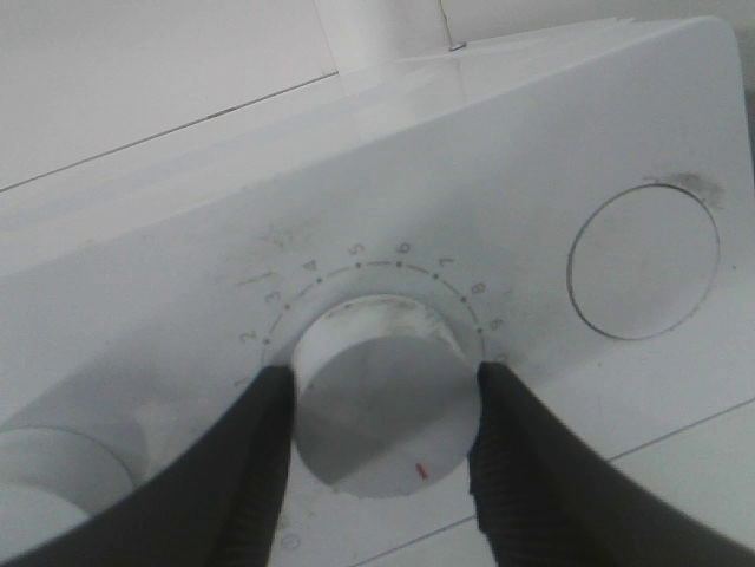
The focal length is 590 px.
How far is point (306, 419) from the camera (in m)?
0.107
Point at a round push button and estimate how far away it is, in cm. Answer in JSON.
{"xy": [643, 261], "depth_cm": 13.1}
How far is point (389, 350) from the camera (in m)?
0.105
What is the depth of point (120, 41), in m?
0.385
